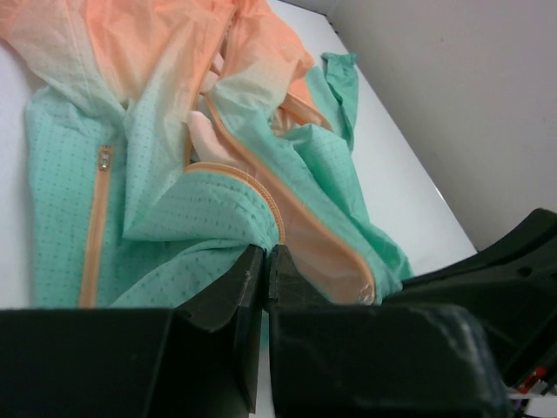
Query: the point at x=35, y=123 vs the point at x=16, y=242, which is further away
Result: It's the point at x=35, y=123.
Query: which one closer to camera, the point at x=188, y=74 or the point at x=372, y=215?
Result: That would be the point at x=188, y=74.
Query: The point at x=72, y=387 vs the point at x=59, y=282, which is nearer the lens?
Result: Closer: the point at x=72, y=387
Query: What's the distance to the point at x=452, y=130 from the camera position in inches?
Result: I'd say 28.6 inches.
